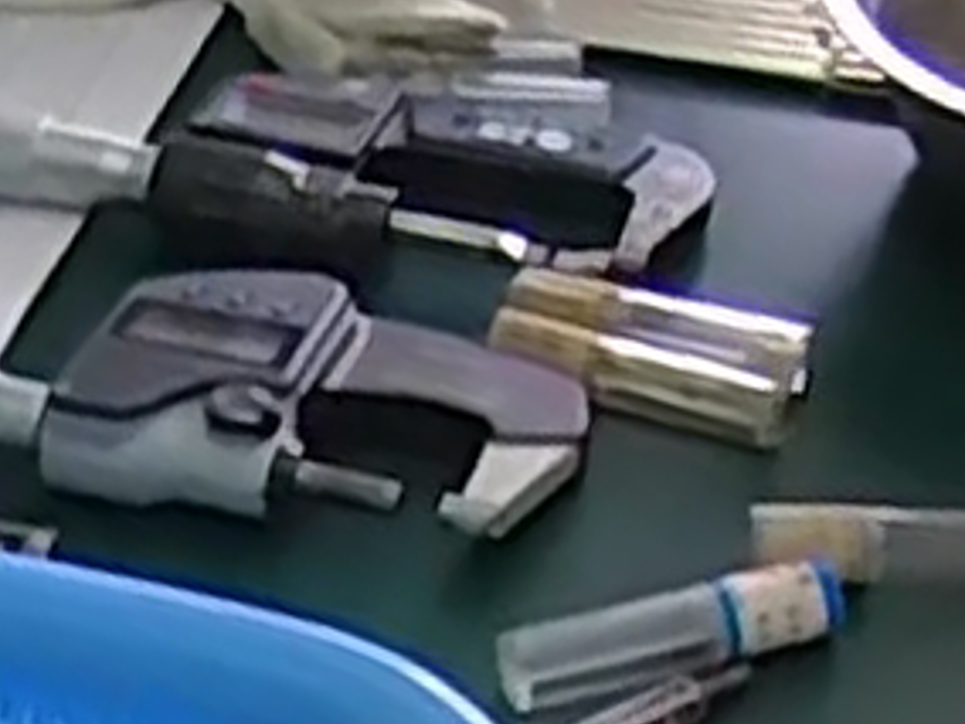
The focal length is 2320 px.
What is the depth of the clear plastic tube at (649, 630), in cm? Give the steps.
Edge pixels: (499, 678), (844, 592)
Actual size ≈ 5.9 cm
Size in the image = sqrt((844 - 499)^2 + (678 - 592)^2) = 356 px
Depth = focal length * actual size / size in the image = 2320 * 5.9 / 356 = 38.4 cm
